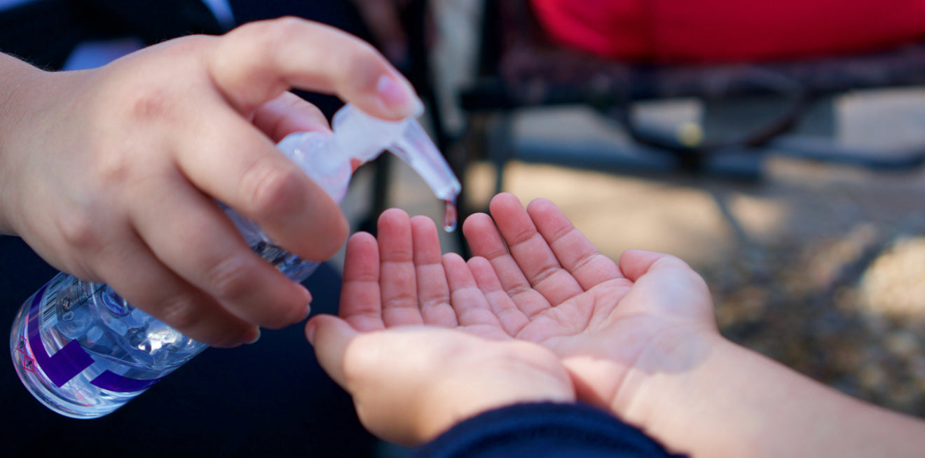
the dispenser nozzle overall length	4.0 cm
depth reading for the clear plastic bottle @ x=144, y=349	25.6 cm
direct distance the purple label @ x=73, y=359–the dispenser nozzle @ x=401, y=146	14.6 cm
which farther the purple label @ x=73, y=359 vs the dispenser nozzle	the purple label
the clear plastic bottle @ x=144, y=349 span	16.5 cm
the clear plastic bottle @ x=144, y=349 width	5.4 cm
